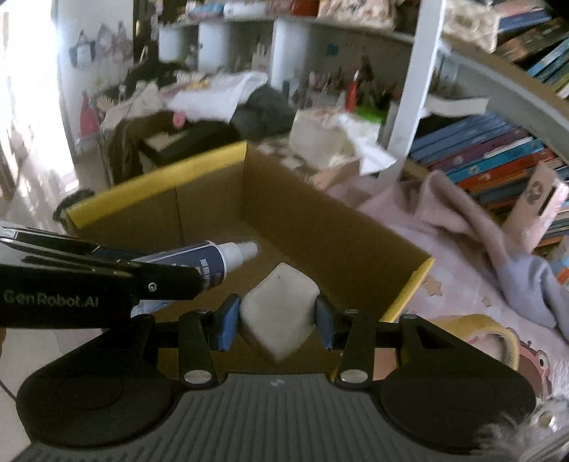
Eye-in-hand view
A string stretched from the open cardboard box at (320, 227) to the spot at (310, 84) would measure 58cm.
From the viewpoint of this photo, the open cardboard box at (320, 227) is 27cm away.
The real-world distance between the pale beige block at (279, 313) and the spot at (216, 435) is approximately 9cm.
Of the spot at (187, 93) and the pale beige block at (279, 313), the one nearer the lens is the pale beige block at (279, 313).
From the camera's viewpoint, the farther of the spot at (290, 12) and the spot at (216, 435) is the spot at (290, 12).
